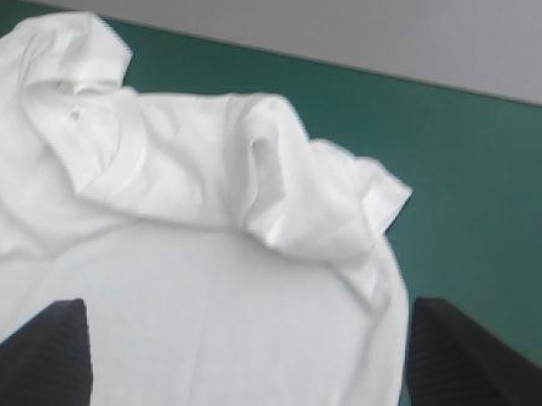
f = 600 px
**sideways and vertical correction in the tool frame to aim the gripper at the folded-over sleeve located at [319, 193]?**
5.8 cm to the right and 9.1 cm down.

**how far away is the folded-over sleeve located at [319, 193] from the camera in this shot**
44.4 cm.

